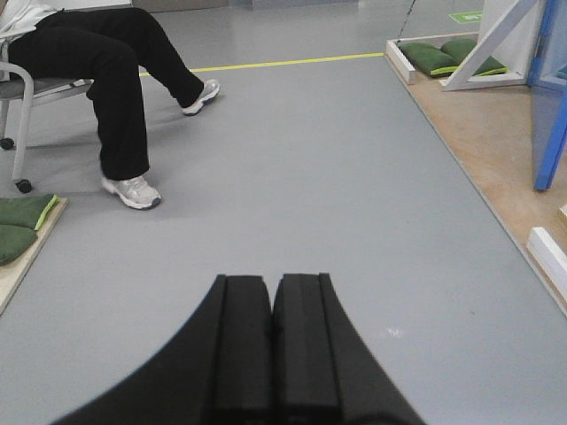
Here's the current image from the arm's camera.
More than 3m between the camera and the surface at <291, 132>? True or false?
False
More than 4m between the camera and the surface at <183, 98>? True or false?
False
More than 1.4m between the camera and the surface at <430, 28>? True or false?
True
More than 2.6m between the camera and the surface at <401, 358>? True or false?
False
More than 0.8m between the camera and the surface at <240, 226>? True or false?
True
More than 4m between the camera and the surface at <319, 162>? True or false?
False
